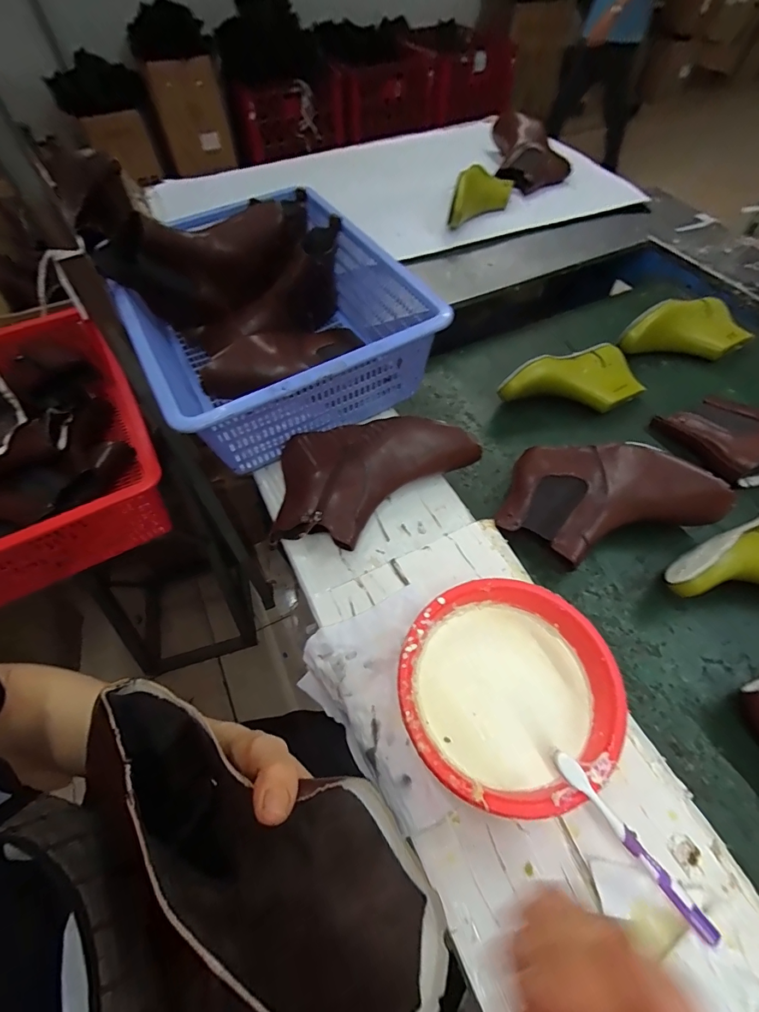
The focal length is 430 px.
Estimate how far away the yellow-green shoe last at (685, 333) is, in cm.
76.0
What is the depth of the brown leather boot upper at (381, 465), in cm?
55.4
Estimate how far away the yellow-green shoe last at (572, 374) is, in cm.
69.4
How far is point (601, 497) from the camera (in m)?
0.504
